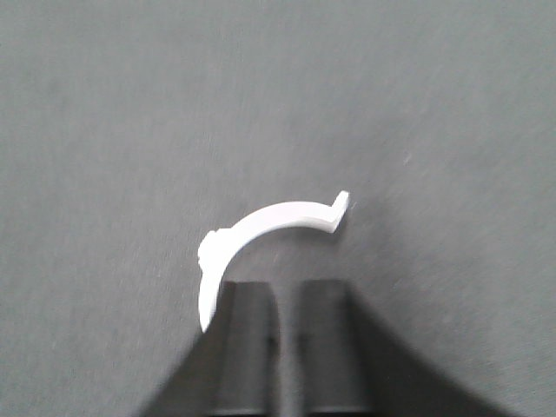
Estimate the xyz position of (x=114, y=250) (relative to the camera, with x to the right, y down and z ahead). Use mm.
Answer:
(-127, 44, 338)

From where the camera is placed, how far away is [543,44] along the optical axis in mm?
373

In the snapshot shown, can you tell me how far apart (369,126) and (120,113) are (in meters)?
0.23

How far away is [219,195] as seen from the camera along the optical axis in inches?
13.73

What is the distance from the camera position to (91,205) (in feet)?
1.19

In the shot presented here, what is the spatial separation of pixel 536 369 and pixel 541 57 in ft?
0.83

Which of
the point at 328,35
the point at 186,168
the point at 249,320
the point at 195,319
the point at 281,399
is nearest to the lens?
the point at 249,320

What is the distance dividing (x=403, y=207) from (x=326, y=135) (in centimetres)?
8.9

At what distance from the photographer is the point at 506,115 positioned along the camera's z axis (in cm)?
34.5

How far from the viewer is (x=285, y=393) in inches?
9.84

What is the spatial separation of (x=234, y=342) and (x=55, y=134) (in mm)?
389

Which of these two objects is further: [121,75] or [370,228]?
[121,75]

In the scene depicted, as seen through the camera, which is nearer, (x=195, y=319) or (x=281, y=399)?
(x=281, y=399)

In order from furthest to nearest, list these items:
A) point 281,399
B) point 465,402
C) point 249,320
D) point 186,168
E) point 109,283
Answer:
1. point 186,168
2. point 109,283
3. point 281,399
4. point 249,320
5. point 465,402

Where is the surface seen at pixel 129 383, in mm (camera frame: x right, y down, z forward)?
(-97, 126, 287)

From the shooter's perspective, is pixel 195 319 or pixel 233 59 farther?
pixel 233 59

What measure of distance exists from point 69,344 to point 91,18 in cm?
35.3

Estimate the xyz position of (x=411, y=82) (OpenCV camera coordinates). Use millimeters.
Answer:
(116, -97, 375)

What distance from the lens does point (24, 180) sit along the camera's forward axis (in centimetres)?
38.4

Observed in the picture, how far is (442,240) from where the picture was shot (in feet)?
1.00

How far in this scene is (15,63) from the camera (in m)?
0.46

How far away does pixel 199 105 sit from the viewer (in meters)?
0.40

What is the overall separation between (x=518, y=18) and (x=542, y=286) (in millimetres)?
249
